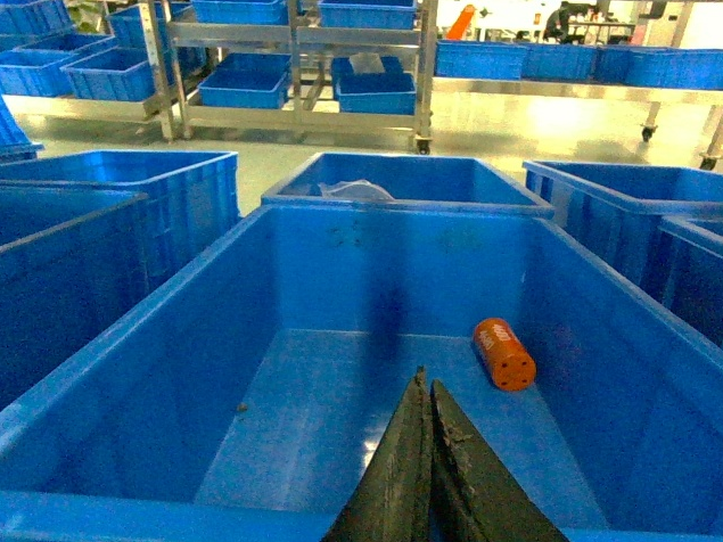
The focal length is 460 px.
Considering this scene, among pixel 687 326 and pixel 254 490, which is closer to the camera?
pixel 687 326

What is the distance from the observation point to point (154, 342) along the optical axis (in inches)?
10.13

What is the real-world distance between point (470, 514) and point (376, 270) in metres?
0.473

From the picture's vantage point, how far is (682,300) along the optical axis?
1.600ft

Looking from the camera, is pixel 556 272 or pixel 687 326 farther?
pixel 556 272

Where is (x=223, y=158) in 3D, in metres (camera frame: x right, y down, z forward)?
(-0.266, -0.216, 0.893)

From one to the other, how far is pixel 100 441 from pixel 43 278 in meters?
0.252

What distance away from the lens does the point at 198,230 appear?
79.0cm

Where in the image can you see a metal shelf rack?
[300,57]

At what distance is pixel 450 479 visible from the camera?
0.234ft

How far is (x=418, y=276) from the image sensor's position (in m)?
0.534

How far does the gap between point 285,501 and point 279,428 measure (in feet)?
0.260

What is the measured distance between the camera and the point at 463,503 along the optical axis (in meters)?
0.065

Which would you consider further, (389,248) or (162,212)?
(162,212)

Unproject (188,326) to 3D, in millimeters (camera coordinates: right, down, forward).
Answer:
(-114, 37, 303)

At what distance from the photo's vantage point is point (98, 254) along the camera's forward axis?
1.556 feet

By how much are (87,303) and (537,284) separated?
1.503 feet

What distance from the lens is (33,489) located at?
17.0cm

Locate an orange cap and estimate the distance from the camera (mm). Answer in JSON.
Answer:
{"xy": [504, 353], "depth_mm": 446}
